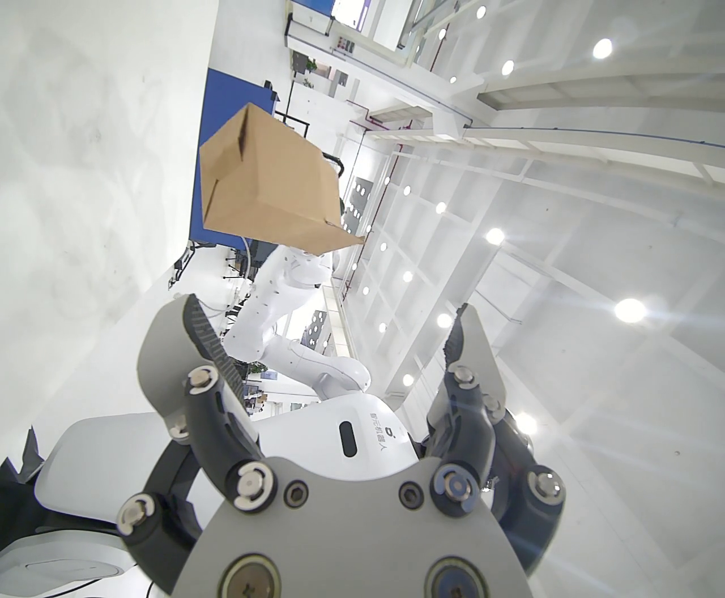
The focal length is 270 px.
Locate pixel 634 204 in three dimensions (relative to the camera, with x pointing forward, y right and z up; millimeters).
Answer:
(3172, 3575, 1298)

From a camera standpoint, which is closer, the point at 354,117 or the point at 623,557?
the point at 623,557

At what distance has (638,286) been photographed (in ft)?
10.008

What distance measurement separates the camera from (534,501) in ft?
0.216

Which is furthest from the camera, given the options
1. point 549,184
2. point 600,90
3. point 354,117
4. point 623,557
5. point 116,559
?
point 354,117

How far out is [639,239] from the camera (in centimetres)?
309.0

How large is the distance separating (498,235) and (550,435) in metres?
3.382

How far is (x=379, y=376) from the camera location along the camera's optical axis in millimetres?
7220

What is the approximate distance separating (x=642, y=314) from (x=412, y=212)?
5.531 m

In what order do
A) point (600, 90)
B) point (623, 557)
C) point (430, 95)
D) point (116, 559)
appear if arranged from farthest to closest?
point (430, 95)
point (600, 90)
point (623, 557)
point (116, 559)

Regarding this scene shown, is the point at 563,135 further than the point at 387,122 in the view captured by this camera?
No

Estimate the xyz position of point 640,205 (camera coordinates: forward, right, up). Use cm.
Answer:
(311.0, 359.3, 126.4)

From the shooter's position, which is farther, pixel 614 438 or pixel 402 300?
pixel 402 300

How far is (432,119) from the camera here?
638.4cm

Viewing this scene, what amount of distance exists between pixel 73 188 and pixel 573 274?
491.4 cm

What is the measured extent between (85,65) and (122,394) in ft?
9.871

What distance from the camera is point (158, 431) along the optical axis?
17.27 inches

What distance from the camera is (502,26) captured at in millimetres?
4596

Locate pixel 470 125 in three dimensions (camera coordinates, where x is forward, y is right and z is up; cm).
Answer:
(562.1, 251.9, 386.5)

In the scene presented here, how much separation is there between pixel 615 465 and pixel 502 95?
6.096 meters

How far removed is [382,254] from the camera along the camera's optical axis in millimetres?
8419

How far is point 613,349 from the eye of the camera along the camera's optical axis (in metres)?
3.192

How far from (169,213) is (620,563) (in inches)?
196.91
